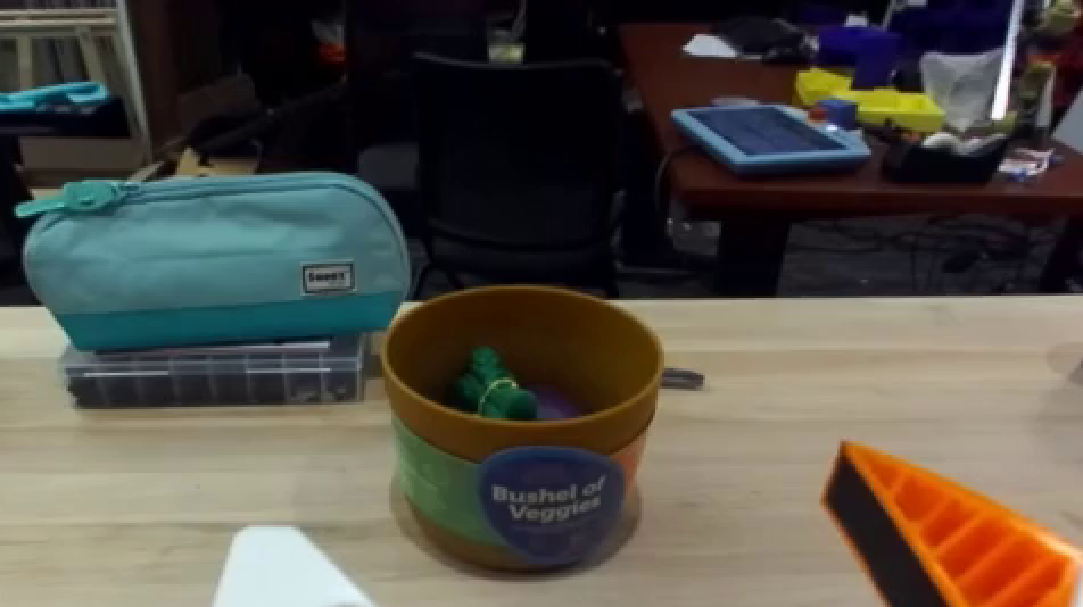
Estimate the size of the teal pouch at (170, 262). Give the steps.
Real size ~ 23.2 cm
Endpoints: (25, 267), (405, 254)
Size in pixels = sqrt((405 - 25)**2 + (267 - 254)**2) = 380 px
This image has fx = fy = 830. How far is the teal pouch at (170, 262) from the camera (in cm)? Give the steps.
Distance = focal length * real size / size in pixels = 830 * 23.2 / 380 = 50.7 cm
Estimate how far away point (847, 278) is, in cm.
268.4
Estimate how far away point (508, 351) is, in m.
0.462
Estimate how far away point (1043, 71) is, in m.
1.318
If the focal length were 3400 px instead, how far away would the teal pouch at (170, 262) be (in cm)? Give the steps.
Distance = focal length * real size / size in pixels = 3400 * 23.2 / 380 = 207.6 cm
